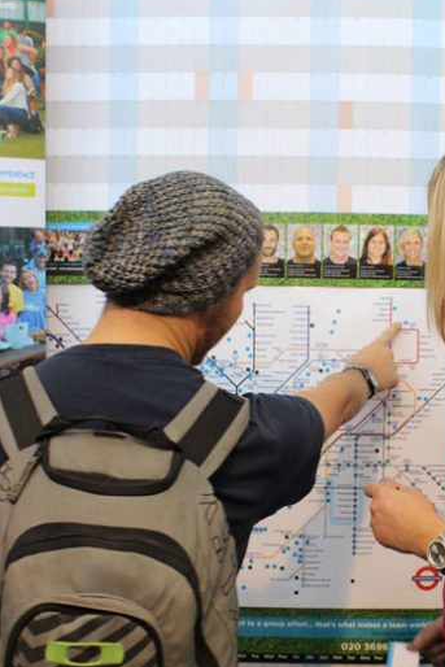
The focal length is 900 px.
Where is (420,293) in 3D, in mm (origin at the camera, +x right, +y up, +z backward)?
(368, 73, -1668)

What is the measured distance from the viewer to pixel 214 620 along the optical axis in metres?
0.91

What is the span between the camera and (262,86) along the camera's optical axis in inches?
66.9

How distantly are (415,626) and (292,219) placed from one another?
0.80 meters

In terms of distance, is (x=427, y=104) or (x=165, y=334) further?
(x=427, y=104)

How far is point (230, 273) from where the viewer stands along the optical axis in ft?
3.34

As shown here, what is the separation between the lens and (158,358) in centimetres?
99

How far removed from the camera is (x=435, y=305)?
3.97 ft

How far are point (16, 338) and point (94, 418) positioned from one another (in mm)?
696

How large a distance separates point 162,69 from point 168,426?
0.96 metres

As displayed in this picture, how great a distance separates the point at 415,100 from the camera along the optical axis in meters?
1.67

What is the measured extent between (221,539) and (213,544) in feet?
0.06

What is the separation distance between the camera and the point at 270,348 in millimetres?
1688

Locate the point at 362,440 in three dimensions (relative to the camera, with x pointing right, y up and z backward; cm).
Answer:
(26, -20, -167)

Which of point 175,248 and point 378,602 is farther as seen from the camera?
point 378,602

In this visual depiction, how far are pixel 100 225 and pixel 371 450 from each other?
0.83m

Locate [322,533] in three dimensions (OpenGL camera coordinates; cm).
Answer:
(19, -38, -167)

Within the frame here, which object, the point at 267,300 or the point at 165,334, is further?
the point at 267,300

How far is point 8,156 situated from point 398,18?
2.39 ft

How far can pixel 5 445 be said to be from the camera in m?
0.96

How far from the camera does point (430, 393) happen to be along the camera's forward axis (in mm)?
1670
